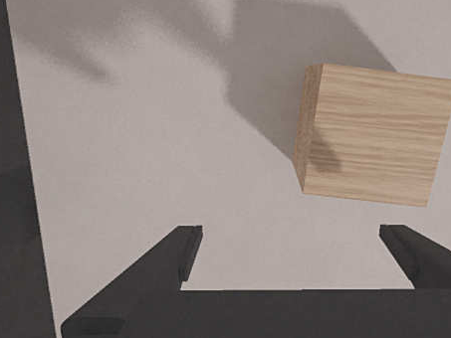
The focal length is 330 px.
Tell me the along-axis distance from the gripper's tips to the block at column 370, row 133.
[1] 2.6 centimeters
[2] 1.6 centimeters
[1]
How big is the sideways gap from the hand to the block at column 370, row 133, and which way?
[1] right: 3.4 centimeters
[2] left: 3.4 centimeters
[1]
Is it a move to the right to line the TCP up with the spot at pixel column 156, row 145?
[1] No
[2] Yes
[1]
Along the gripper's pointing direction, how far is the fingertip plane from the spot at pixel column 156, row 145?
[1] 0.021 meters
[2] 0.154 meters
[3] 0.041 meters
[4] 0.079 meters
[4]
